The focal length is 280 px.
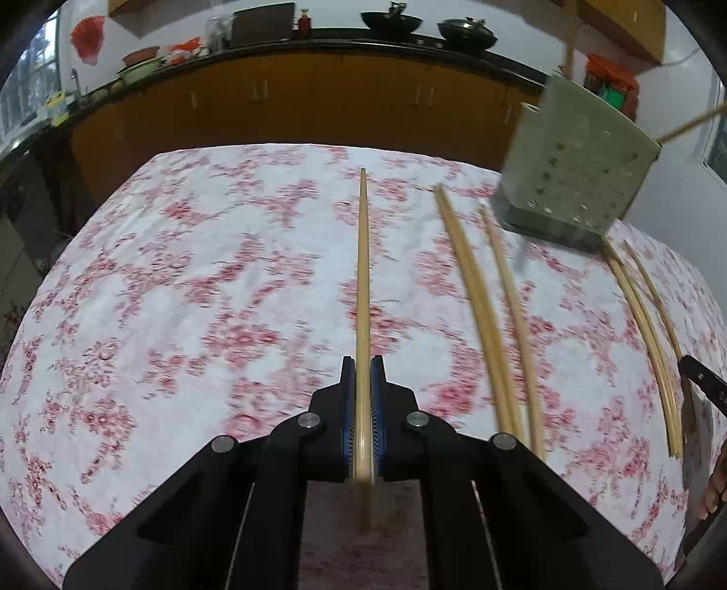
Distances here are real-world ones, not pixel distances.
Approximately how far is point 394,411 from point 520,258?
17.5 cm

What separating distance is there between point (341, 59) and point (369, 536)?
1.377m

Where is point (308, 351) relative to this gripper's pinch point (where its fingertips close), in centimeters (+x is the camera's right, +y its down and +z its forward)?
(-2.6, -0.7, 0.4)

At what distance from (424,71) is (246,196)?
1176mm

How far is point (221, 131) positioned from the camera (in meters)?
1.163

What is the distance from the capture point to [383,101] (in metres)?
1.040

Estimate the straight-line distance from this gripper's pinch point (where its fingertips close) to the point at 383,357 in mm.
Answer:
13

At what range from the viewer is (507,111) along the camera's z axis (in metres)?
0.977

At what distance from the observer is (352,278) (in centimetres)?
16.6

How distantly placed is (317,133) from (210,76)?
0.665m

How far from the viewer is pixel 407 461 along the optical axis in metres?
0.063

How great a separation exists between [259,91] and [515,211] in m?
1.348

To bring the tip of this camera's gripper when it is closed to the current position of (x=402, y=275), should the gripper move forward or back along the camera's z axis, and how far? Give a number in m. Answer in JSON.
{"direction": "forward", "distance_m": 0.041}

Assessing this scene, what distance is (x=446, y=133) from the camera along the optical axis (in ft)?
3.699

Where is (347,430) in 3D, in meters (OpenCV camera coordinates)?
(-0.004, 0.039, 0.074)

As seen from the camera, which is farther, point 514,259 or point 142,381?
point 514,259

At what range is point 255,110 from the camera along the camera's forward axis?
108.1cm

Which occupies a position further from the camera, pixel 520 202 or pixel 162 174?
pixel 162 174

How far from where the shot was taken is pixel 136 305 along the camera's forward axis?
138mm

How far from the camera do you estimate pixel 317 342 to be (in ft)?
0.454

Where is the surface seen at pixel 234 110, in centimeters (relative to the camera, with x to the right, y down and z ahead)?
(-64.2, -92.6, 107.0)

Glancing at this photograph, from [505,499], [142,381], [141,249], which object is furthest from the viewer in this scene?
[141,249]

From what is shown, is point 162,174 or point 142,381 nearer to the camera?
point 142,381

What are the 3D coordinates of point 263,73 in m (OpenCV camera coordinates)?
(-0.455, -1.019, 0.931)

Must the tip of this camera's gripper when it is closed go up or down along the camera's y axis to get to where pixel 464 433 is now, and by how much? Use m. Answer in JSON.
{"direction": "down", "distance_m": 0.030}

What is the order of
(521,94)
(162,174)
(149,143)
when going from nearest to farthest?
1. (162,174)
2. (521,94)
3. (149,143)

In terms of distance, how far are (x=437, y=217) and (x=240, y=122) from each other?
4.602 feet
